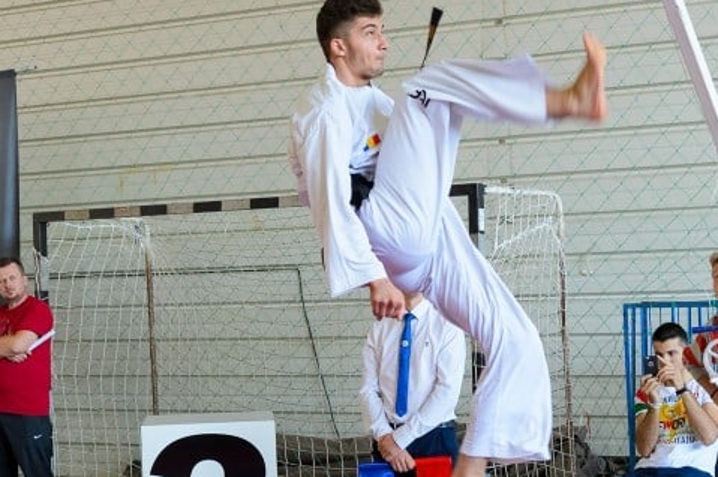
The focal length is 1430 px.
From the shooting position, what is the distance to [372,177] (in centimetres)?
422

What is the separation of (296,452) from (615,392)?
7.13ft

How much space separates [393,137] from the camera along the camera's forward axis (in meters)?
4.15

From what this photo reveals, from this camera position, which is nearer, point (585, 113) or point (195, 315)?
point (585, 113)

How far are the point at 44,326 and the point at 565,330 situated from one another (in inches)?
125

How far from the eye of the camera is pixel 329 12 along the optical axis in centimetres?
438

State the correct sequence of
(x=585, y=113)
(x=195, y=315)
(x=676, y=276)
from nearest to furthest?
(x=585, y=113)
(x=676, y=276)
(x=195, y=315)

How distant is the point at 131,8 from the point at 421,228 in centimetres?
737

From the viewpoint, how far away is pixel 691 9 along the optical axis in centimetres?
908

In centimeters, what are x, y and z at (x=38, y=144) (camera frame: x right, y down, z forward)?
(-260, -76, 1153)

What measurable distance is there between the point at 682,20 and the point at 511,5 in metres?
5.03

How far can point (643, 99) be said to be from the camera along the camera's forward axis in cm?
915

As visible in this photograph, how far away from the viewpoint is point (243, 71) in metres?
10.6

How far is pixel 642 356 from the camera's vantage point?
8.68 m

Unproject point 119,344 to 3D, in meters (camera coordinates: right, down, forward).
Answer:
(-1.88, 0.83, 11.12)

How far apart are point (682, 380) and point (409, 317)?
48.6 inches

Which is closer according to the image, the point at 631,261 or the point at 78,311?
the point at 631,261

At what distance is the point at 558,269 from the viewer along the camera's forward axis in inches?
348

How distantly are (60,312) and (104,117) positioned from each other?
1.58 meters

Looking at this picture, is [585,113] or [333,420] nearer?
[585,113]

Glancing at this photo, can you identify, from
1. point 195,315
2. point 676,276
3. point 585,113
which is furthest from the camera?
point 195,315

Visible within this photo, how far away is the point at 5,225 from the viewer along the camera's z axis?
978 centimetres

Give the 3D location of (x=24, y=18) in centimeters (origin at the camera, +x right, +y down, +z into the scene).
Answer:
(-270, -178, 1153)
